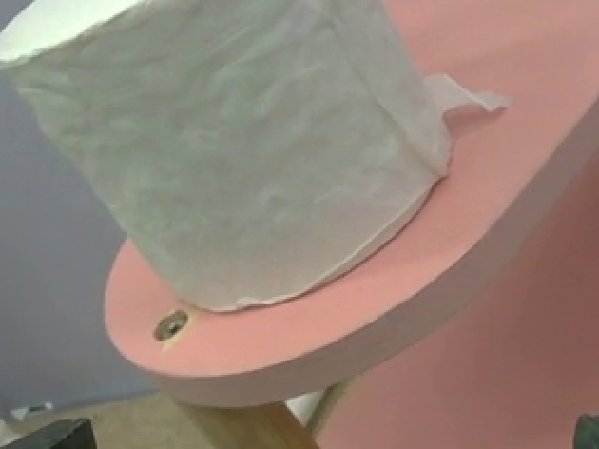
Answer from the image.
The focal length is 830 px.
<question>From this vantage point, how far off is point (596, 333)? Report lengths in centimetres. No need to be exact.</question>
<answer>It's about 41 cm away.</answer>
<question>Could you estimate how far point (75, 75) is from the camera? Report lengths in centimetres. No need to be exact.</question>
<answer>Somewhere near 22 cm.</answer>
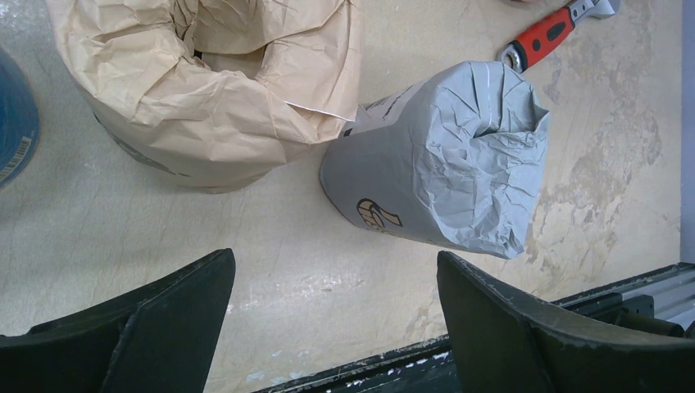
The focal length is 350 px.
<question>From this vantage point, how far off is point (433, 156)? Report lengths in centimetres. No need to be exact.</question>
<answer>It's about 17 cm away.</answer>
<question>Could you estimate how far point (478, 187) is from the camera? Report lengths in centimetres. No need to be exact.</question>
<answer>Somewhere near 17 cm.</answer>
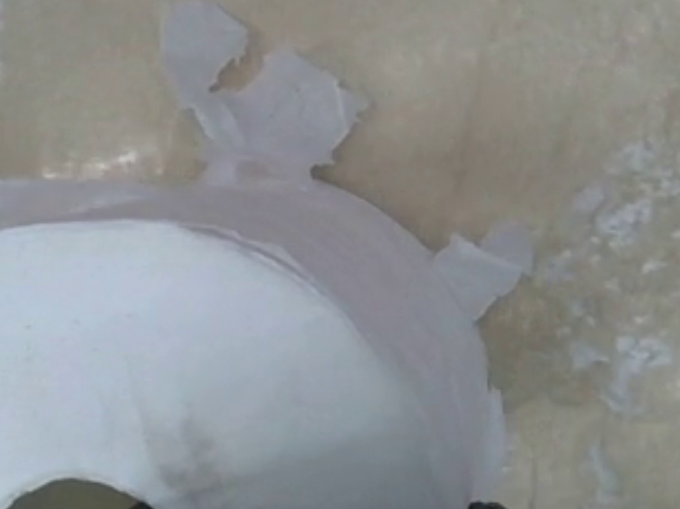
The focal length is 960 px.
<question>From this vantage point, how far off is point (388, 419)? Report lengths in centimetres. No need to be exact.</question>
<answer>It's about 12 cm away.</answer>
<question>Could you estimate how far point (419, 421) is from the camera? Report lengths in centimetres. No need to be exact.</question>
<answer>Somewhere near 12 cm.</answer>
